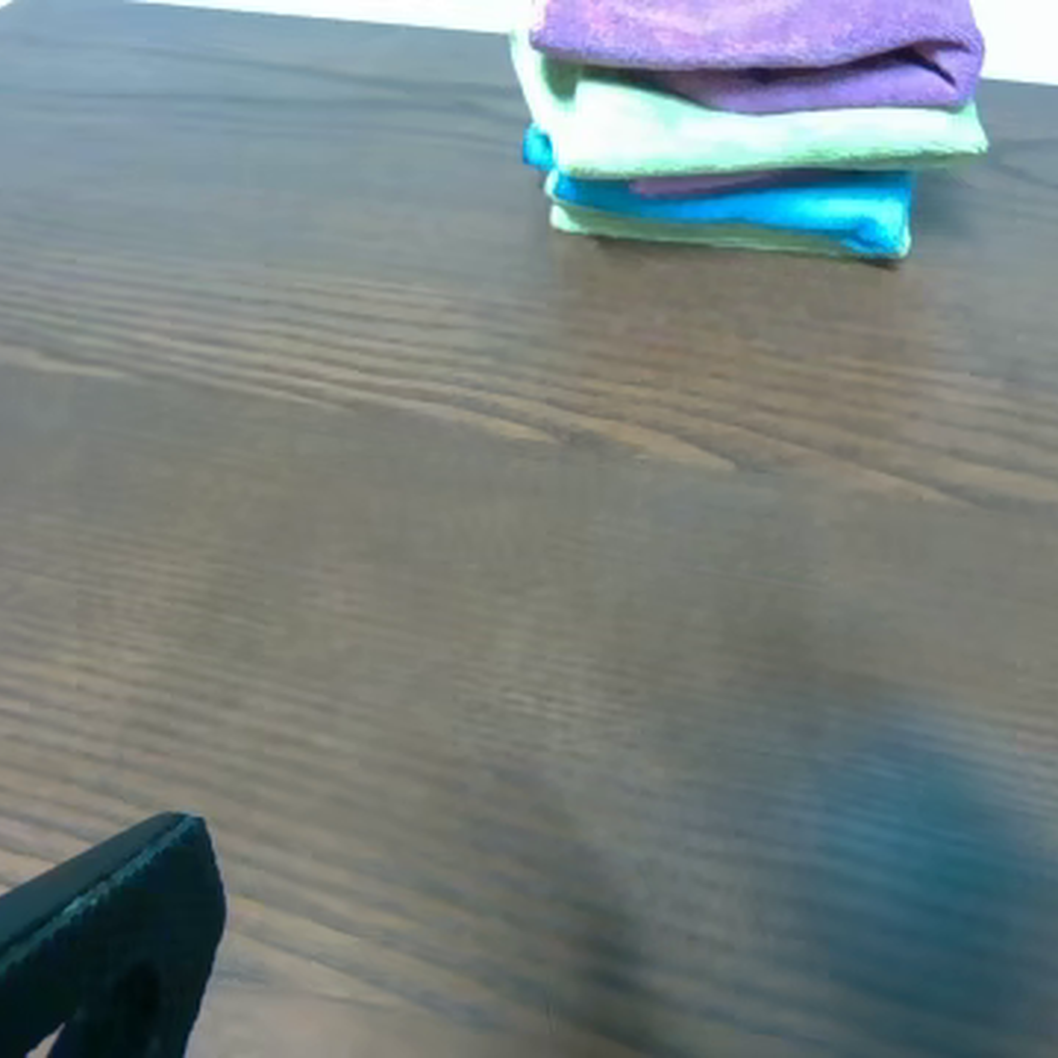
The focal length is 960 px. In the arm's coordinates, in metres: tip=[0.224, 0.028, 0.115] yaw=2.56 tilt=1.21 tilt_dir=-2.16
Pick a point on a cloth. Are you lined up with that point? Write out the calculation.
Cloth: pixel (630, 133)
Where the gripper would land if lowered vertically: below the image
Gap right in the image ~ -0.006 m
Gap up in the image ~ 0.301 m
Image right, in the arm's axes = (cos(yaw), sin(yaw)) = (cos(2.56), sin(2.56)) = (-0.836, 0.549)
Image up, in the arm's axes = (-sin(yaw), cos(yaw)) = (-0.549, -0.836)
Move = gap right * image right + gap up * image up = -0.006 * (-0.836, 0.549) + 0.301 * (-0.549, -0.836) = (-0.160, -0.255) m
Goal = tip + move = (0.224, 0.028) + (-0.160, -0.255) = (0.064, -0.227) m
Length of the move = sqrt((-0.160)**2 + (-0.255)**2) = 0.301 m
Lined up (within 0.02 m)? 0.301 >= 0.02, so no
